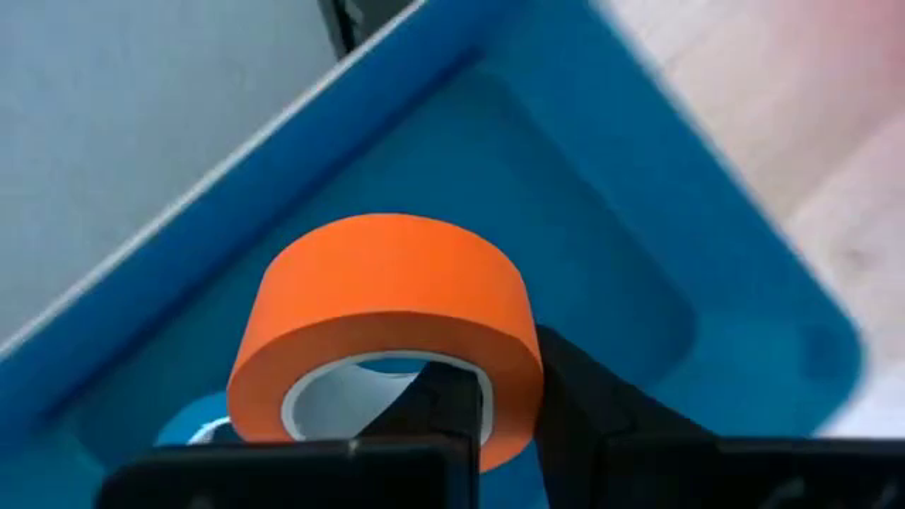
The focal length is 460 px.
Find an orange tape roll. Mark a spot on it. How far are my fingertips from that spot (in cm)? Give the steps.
Where the fingertips would meet: pixel (498, 339), depth ≈ 11.0 cm
Orange tape roll: pixel (390, 284), depth ≈ 7.4 cm
Forward = object depth - fingertip depth = 7.4 - 11.0 = -3.6 cm
Right of the fingertips ≈ -2.1 cm
Down from the fingertips ≈ -1.5 cm
Total distance = sqrt(forward^2 + right^2 + down^2) = sqrt((-3.6)^2 + (-2.1)^2 + (-1.5)^2) = 4.4 cm
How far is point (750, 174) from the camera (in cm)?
21.8
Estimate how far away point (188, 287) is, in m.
0.17
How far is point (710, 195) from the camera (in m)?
0.15
